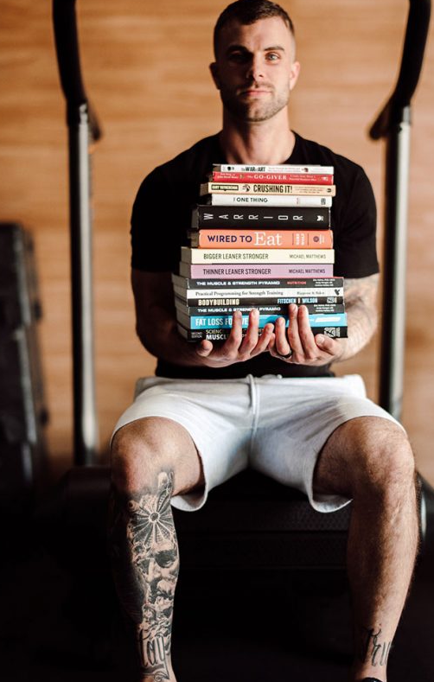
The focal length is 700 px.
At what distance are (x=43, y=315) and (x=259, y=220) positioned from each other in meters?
1.23

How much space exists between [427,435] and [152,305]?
1.25 metres

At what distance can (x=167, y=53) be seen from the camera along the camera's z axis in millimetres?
2226

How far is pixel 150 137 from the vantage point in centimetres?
230

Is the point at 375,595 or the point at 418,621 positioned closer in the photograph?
the point at 375,595

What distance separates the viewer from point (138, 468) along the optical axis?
1.31m

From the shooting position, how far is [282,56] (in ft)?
5.11

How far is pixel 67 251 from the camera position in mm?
2449

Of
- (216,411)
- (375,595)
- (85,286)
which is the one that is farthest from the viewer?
(85,286)

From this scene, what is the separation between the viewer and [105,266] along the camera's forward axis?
2.34 meters

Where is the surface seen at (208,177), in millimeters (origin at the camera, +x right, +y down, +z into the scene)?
(-17, -337, 1443)

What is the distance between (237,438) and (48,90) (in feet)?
4.77

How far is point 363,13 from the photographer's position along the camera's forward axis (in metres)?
2.23

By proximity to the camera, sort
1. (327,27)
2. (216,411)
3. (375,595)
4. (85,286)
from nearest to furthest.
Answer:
(375,595), (216,411), (85,286), (327,27)

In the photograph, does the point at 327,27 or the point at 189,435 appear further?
the point at 327,27

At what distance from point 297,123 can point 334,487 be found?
1314 millimetres

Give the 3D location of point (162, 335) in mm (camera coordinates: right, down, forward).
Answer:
(-127, -12, 1632)

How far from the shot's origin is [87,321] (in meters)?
1.86

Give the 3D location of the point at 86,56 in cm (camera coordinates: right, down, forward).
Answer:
(-43, -93, 229)

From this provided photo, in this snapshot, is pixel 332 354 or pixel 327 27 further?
pixel 327 27

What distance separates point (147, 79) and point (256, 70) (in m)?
0.84

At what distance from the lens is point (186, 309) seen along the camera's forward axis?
4.68ft

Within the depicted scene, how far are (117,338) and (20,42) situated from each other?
3.36 ft
